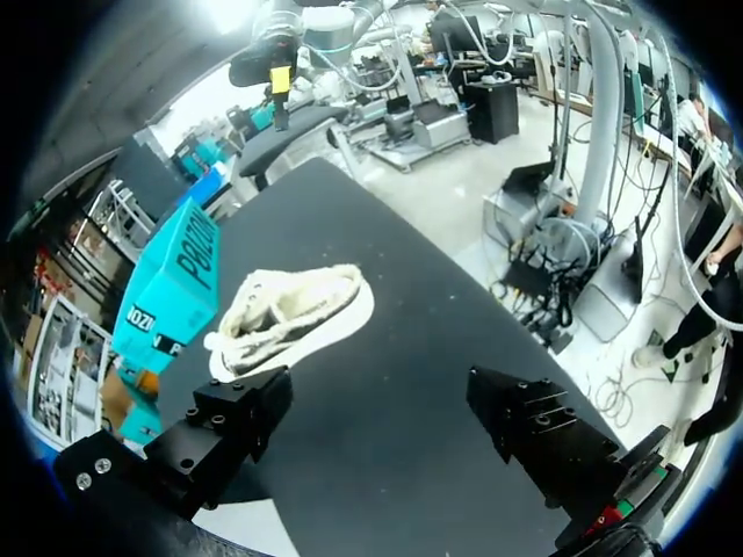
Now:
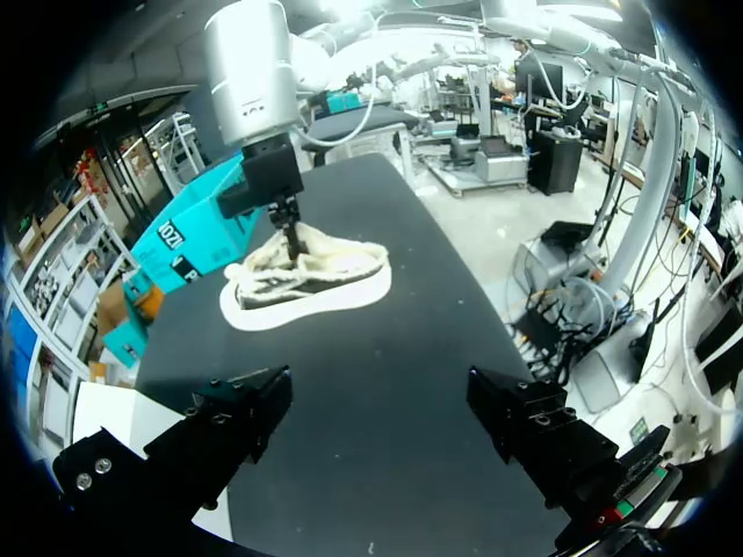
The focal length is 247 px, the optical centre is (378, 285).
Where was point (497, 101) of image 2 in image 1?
[419, 67]
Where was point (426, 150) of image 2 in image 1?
[362, 135]
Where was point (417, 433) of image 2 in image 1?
[452, 445]
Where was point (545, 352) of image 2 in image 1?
[541, 298]
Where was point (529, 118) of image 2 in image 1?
[456, 75]
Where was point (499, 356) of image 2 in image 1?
[509, 343]
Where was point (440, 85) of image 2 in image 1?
[358, 68]
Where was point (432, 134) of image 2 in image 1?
[363, 118]
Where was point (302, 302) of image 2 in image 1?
[290, 350]
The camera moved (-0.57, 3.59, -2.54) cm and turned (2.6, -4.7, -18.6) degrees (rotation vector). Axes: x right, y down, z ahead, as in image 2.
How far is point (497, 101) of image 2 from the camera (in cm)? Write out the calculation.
In image 1: (419, 67)
Lens distortion: too large to triangulate
Depth ~ 162.1 cm
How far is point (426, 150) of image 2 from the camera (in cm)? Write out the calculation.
In image 1: (362, 135)
Lens distortion: too large to triangulate
Depth ~ 267.3 cm
